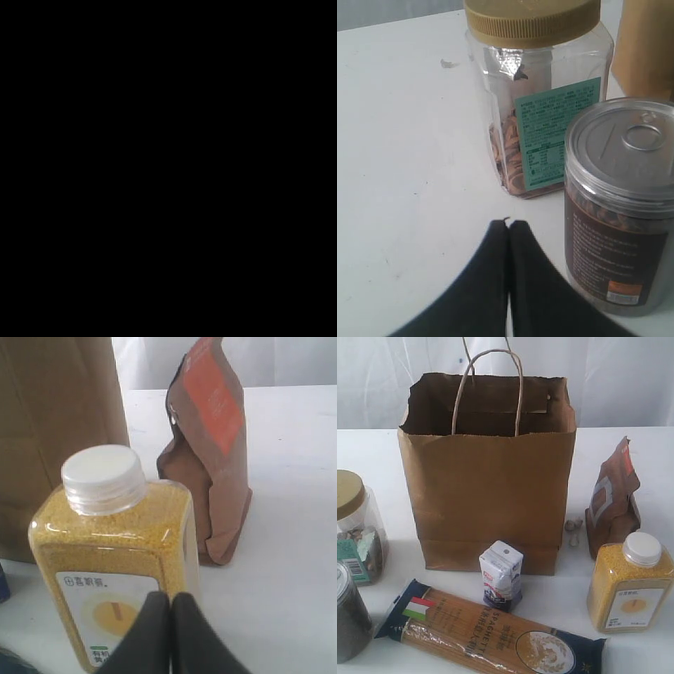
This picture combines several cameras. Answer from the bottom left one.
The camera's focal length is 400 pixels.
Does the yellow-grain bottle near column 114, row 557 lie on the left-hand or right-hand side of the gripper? From the hand's current position, the yellow-grain bottle near column 114, row 557 is to the left.
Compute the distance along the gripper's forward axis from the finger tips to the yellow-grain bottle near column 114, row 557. In the gripper's forward direction, the gap from the tips to the yellow-grain bottle near column 114, row 557 measures 8.0 centimeters.
